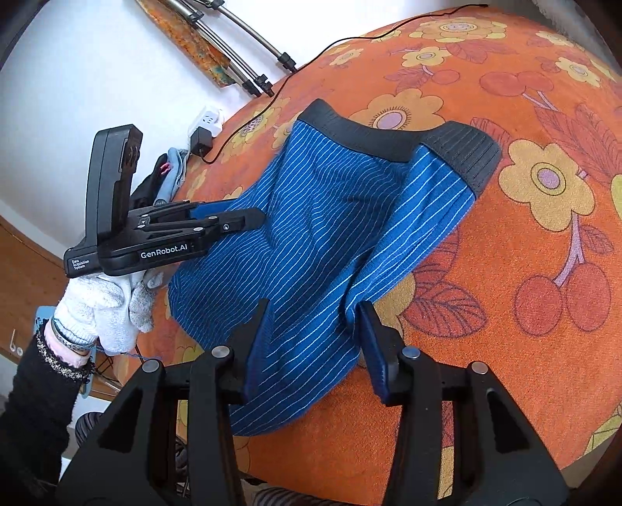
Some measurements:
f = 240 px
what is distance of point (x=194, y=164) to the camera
52.7 cm
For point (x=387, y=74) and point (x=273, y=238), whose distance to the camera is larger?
Point (x=387, y=74)
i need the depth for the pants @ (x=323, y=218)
15.9 cm
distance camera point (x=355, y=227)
14.3 cm
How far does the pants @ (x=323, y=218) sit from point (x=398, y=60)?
25.3 cm
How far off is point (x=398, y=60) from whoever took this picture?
22.6 cm
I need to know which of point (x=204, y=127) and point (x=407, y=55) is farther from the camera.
Point (x=204, y=127)
